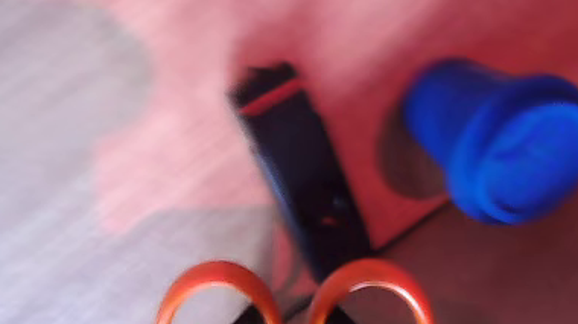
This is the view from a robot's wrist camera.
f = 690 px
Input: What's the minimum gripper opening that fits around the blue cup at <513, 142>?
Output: Approximately 3 centimeters
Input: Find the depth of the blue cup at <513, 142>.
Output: Approximately 16 centimeters
